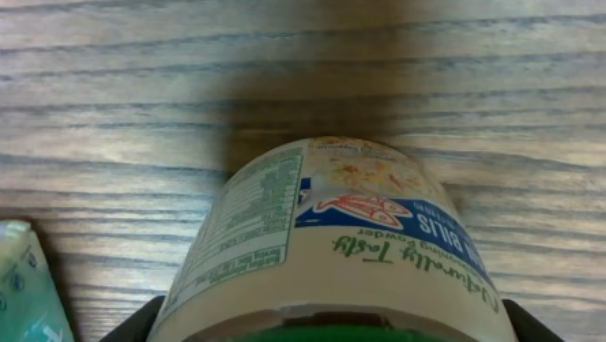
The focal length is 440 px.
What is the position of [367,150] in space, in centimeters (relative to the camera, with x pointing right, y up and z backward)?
(1.5, 0.5, -10.3)

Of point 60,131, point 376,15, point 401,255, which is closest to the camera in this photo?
point 401,255

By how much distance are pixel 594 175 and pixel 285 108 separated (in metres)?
0.081

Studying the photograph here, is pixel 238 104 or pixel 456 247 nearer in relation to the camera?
pixel 456 247

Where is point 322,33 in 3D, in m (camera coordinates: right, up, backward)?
(0.005, 0.031, -0.099)

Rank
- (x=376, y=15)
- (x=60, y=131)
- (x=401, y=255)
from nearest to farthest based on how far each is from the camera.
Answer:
(x=401, y=255)
(x=376, y=15)
(x=60, y=131)

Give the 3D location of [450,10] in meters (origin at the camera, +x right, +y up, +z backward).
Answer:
(0.033, 0.036, -0.094)

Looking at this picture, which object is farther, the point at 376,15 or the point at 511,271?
the point at 511,271

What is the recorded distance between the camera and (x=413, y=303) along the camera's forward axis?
0.061m

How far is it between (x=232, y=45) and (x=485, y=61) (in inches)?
2.31

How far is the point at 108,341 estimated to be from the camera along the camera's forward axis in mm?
74

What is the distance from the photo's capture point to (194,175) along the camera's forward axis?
4.67 inches

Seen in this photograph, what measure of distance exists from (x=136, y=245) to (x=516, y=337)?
101mm

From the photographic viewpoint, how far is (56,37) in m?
0.106

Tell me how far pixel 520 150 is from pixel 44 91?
118 millimetres

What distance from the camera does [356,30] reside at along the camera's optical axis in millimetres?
98

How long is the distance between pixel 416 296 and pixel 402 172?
3.9cm

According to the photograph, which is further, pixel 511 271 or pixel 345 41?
pixel 511 271

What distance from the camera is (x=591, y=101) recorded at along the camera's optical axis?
0.099 m

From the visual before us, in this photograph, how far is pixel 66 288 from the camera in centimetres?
14.0

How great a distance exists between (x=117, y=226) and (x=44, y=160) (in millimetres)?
25

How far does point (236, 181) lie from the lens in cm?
10.5

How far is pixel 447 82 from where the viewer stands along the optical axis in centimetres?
10.1
